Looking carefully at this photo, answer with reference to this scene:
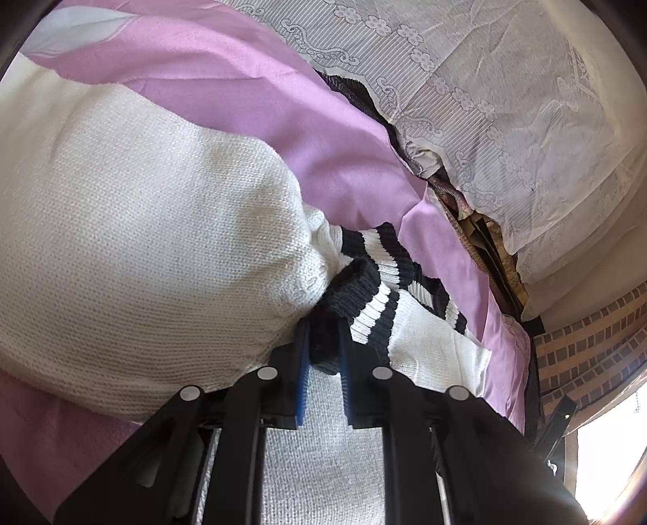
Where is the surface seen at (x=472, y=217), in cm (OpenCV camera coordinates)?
(40.6, -12.6, 57.2)

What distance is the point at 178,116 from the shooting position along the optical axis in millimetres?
102

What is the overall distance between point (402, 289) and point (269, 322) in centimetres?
11.4

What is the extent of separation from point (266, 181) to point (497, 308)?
57.6cm

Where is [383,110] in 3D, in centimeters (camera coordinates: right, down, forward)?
(12.9, -31.9, 43.0)

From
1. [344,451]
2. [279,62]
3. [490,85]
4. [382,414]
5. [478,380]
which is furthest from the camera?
[490,85]

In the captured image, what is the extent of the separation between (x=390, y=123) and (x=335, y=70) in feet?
0.531

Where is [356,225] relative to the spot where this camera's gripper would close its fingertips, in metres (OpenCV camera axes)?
(0.032, -0.069, 0.090)

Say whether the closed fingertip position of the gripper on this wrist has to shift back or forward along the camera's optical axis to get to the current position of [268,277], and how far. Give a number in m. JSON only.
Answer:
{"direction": "back", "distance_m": 0.027}

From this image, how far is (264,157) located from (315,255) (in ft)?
0.203

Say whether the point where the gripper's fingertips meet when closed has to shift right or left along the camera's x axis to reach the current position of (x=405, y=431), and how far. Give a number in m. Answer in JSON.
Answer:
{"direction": "right", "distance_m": 0.022}

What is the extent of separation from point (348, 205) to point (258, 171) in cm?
12.2

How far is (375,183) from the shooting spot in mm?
278

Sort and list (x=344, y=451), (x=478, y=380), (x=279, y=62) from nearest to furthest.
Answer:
(x=344, y=451) < (x=279, y=62) < (x=478, y=380)

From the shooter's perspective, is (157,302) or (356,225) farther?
(356,225)

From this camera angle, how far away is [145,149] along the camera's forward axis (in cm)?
8.2

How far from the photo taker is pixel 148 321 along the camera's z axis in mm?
73

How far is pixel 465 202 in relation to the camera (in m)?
0.509

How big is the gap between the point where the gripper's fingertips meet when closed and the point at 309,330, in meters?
0.025

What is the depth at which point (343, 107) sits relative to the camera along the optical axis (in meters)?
0.293

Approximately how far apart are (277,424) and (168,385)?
42mm

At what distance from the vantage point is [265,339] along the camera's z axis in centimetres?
9.8

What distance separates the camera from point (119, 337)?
0.062m

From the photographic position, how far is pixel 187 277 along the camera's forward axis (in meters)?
0.090

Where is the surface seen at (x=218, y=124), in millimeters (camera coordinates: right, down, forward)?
(-69, -94, 137)

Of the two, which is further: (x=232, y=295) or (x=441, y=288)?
(x=441, y=288)

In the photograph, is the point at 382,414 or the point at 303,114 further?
the point at 303,114
